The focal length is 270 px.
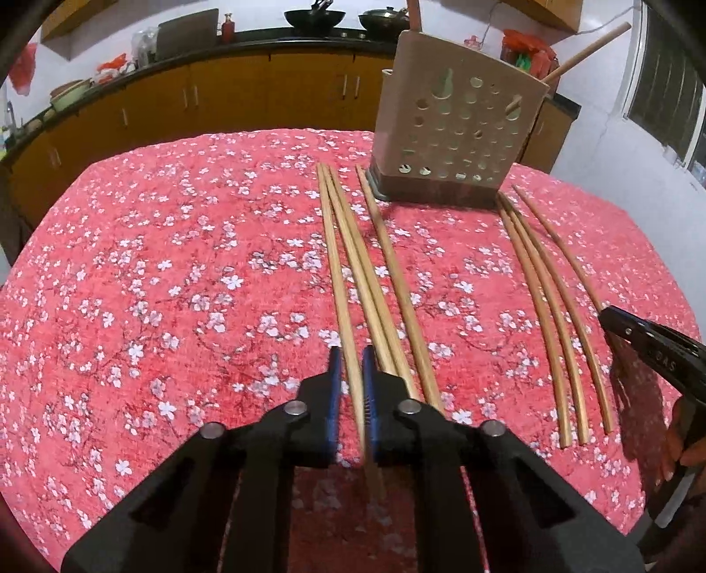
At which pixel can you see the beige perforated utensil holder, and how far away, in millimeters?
(459,132), 176 millimeters

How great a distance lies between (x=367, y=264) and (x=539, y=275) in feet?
0.485

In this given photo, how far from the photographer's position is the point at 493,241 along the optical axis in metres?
0.206

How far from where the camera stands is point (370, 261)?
166 mm

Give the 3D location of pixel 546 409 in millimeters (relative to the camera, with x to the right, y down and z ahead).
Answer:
(114, 73, 118)

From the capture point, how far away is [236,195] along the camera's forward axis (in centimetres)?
20.4

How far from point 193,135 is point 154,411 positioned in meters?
1.403

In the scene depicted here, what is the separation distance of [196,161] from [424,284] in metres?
0.264

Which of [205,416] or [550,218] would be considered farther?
[550,218]

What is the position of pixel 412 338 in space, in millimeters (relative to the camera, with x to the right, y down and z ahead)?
(31, 27, 138)

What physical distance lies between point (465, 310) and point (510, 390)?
5.7cm

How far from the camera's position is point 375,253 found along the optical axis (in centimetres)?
17.9

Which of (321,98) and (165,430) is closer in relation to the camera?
(165,430)

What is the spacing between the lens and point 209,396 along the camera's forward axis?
0.107 m

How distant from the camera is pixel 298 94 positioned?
3.264ft

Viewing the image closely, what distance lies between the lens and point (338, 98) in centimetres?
104.6

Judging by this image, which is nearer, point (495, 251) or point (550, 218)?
point (495, 251)

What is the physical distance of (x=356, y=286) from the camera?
0.158 meters
